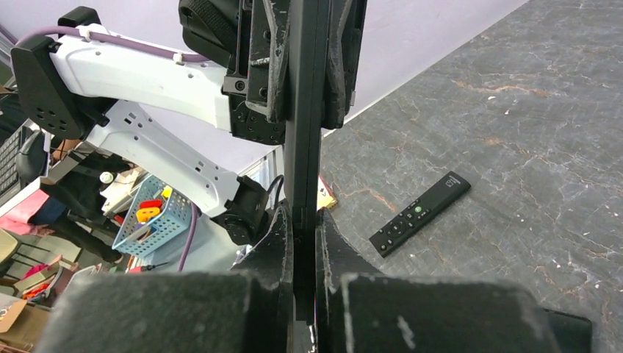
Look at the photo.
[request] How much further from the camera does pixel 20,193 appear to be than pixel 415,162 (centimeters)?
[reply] Just about 7.9 centimetres.
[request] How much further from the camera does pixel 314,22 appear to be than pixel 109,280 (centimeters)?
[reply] Just about 5.8 centimetres.
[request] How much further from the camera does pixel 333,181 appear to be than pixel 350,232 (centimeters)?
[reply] Just about 10.6 centimetres.
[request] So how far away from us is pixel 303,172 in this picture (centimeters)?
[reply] 10.9 centimetres or so.
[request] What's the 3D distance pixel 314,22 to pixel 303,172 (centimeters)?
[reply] Around 4.6 centimetres.
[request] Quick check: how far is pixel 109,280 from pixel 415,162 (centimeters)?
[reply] Just about 51.5 centimetres.
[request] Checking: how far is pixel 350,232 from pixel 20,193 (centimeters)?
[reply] Approximately 61.5 centimetres.
